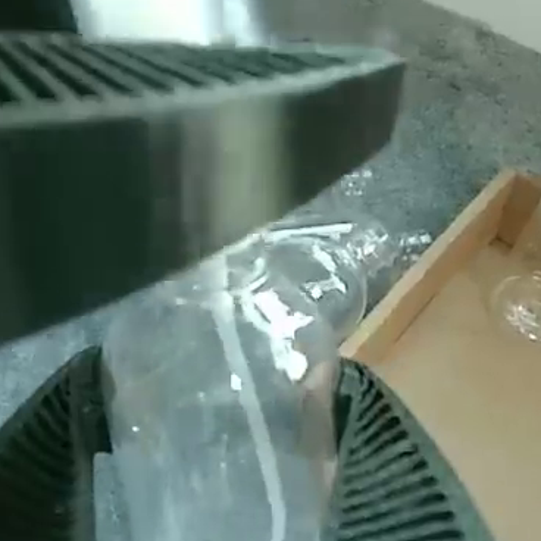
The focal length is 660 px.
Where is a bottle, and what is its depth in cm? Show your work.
Pixel: (221, 366)
Endpoints: (109, 421), (332, 421)
Size in pixels = 332 - 109 = 223 px
True size: about 3.7 cm
Depth = focal length * true size / size in pixels = 660 * 3.7 / 223 = 11.0 cm
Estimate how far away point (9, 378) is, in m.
0.258
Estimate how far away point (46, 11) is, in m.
0.105
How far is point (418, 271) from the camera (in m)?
0.252
